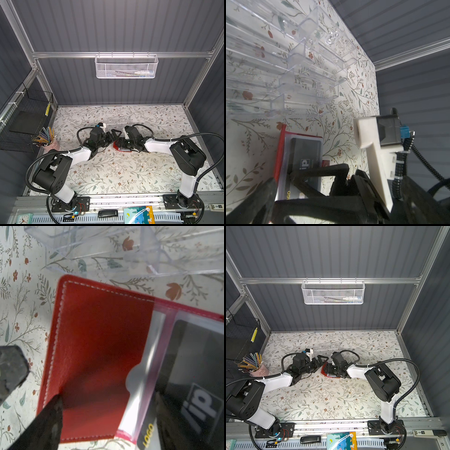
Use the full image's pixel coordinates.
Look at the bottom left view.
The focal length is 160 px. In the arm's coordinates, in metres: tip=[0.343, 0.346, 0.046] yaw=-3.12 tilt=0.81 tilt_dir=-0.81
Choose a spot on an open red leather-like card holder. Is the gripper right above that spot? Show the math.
Open red leather-like card holder: at (96, 335)
Spot straight below the gripper: (122, 398)
Error right in the picture: about -0.003 m
Error up in the picture: about 0.039 m
Picture right, in the arm's axes = (cos(yaw), sin(yaw)) = (cos(-3.12), sin(-3.12)) = (-1.000, -0.022)
Picture up, in the arm's axes = (-sin(yaw), cos(yaw)) = (0.022, -1.000)
Move = error right * picture right + error up * picture up = -0.003 * (-1.000, -0.022) + 0.039 * (0.022, -1.000) = (0.004, -0.039) m
Goal = tip + move = (0.343, 0.346) + (0.004, -0.039) = (0.347, 0.307) m
Distance to move = sqrt(0.004^2 + (-0.039)^2) = 0.039 m
Lined up (within 0.02 m)? 0.039 >= 0.02, so no
